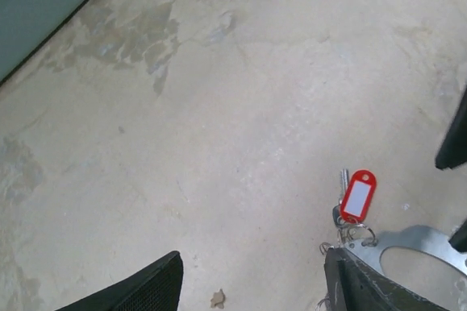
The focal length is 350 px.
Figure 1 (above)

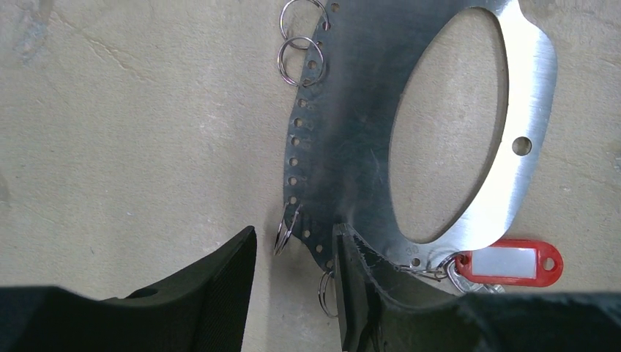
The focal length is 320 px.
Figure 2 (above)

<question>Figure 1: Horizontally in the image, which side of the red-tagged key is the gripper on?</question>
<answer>Left.</answer>
